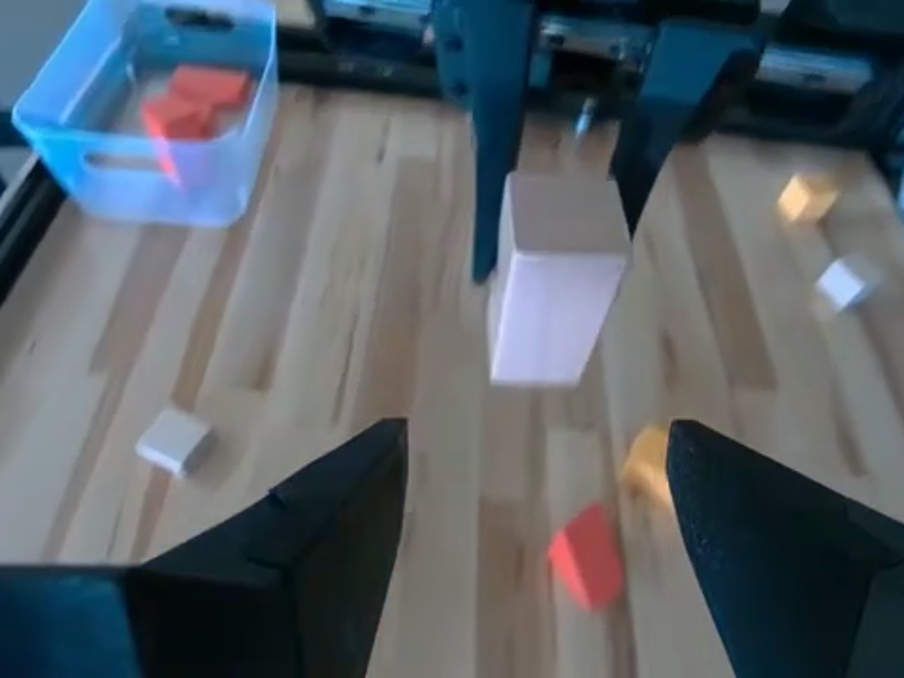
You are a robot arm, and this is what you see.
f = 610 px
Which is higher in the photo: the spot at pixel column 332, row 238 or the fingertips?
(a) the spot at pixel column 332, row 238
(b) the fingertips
a

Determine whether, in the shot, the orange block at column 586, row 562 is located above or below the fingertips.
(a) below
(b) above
a

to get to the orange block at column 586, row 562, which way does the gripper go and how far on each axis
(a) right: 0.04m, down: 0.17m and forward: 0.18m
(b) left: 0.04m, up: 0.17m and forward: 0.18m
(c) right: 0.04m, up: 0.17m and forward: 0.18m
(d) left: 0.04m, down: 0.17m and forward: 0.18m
a

